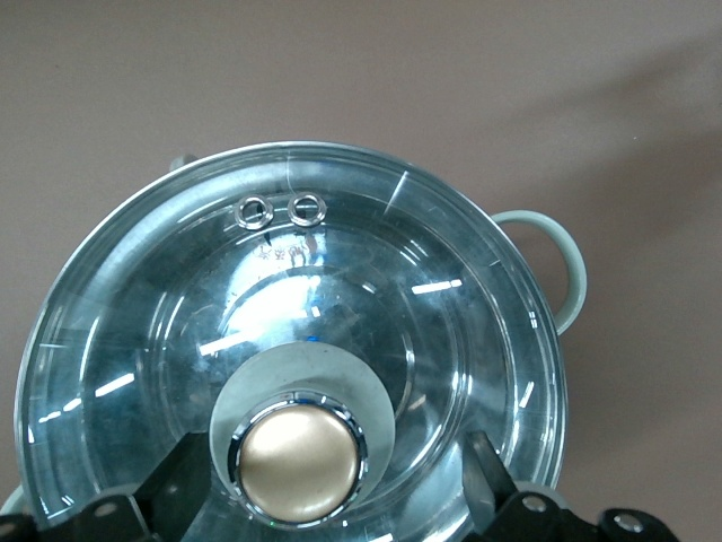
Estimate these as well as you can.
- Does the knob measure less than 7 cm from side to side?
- yes
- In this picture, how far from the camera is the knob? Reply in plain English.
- It's 13.8 cm away.
